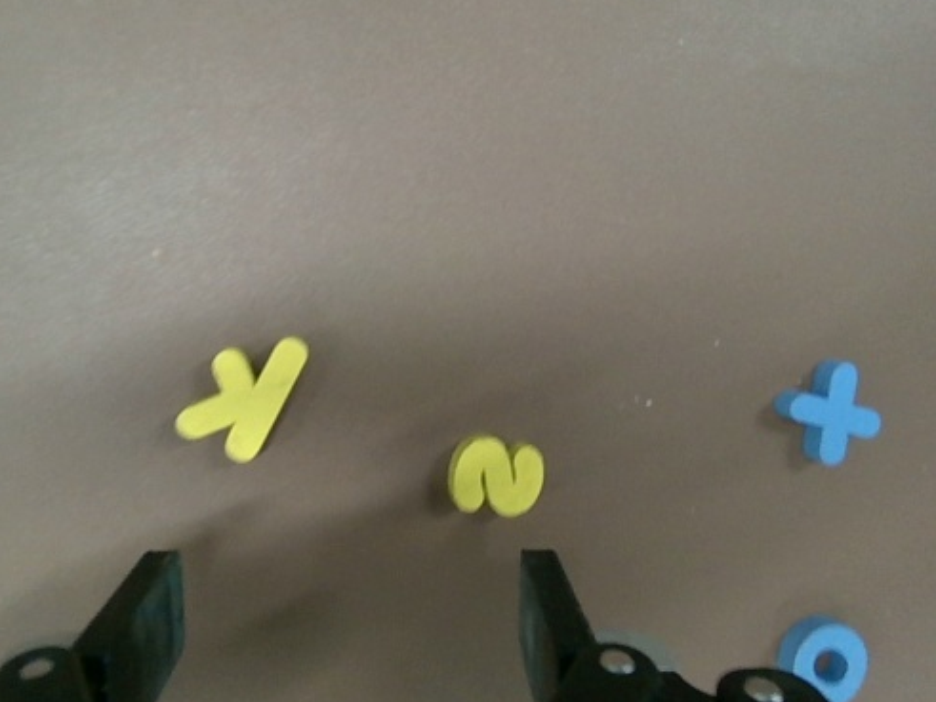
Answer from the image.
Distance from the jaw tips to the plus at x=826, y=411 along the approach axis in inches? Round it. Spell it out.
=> Two inches
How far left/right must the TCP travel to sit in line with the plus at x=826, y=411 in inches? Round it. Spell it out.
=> Right by five inches
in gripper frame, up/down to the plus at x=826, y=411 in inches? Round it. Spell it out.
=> Up by one inch
